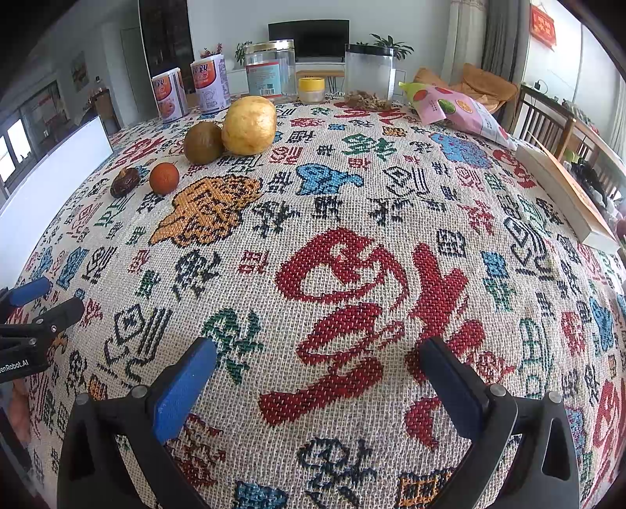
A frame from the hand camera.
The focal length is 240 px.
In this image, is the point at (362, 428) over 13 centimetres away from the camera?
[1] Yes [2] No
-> 2
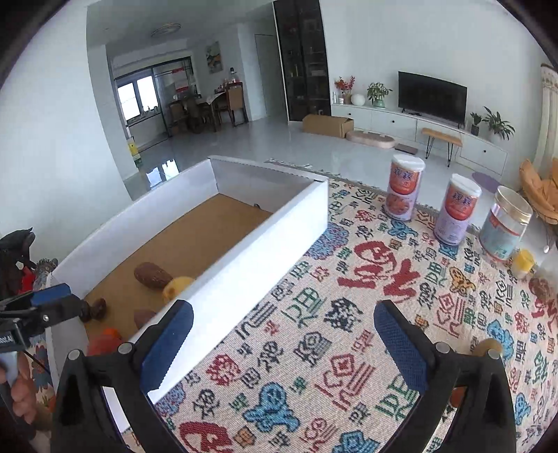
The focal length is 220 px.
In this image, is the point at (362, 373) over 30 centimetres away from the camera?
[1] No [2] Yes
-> 1
